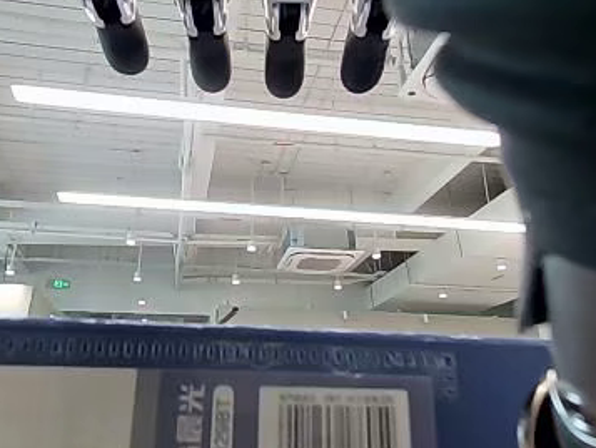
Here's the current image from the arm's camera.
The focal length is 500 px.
Q1. I wonder if the spot at (556, 313) is further away from the camera than the spot at (231, 430). Write 1 for yes and 0 for no.
A1. 0

Q2. The spot at (588, 94) nearer to the lens than the spot at (70, 323)? Write 1 for yes and 0 for no.
A2. 1

Q3. Work out which of the spot at (373, 4) and the spot at (141, 425) is closer to the camera.
A3. the spot at (141, 425)

